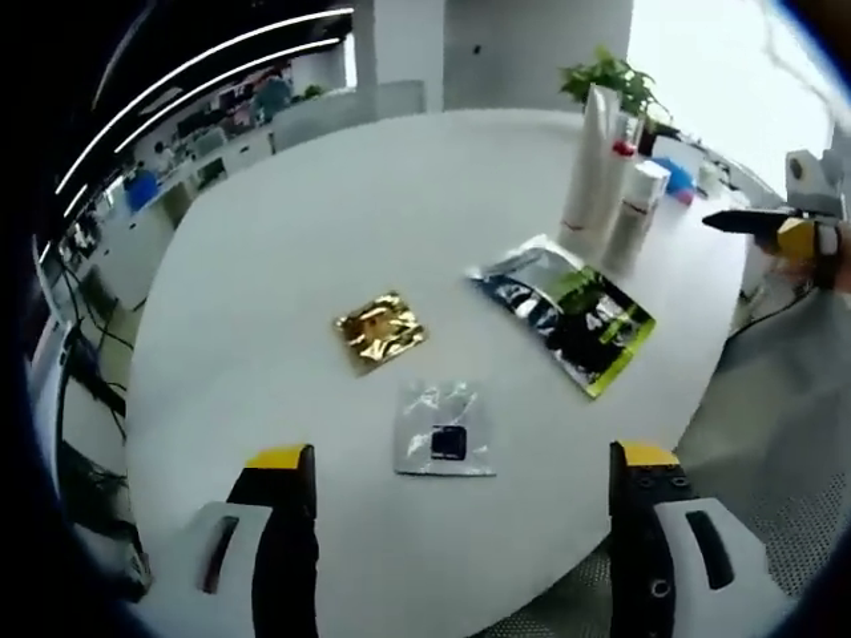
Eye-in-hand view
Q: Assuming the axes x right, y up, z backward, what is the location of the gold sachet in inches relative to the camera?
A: (-2.3, -0.1, -8.8)
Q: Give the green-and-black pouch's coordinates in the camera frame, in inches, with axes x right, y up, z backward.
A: (4.0, 0.6, -9.1)
